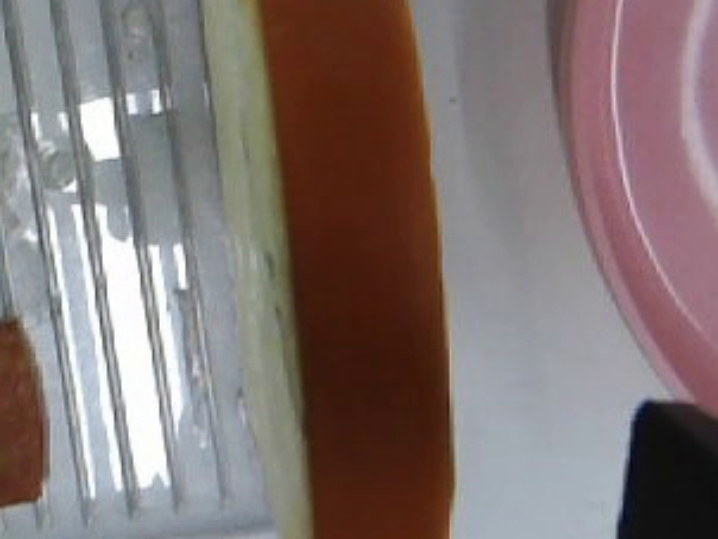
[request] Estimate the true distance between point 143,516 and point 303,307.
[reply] About 6.5 inches.
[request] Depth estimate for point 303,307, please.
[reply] About 5.3 inches.
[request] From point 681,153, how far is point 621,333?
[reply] About 1.8 inches.
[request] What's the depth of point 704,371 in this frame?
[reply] About 10.8 inches.
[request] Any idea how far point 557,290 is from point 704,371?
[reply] About 1.4 inches.
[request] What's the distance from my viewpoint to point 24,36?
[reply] About 10.3 inches.
